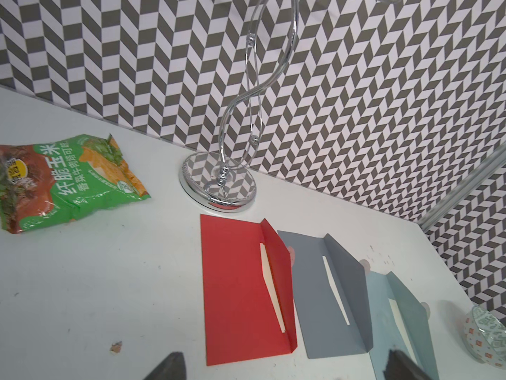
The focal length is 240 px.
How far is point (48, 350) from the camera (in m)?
0.223
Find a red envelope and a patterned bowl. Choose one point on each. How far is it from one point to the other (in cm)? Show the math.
Red envelope: at (245, 335), depth ≈ 31.4 cm
Patterned bowl: at (488, 350), depth ≈ 44.8 cm
Gap in the image plane ≈ 45.1 cm
Depth gap = 44.8 - 31.4 = 13.4 cm
Total distance = √(gap in the image plane² + depth gap²) = √(45.1² + 13.4²) = 47.0 cm
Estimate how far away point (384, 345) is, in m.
0.411
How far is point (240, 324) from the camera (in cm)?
32.1
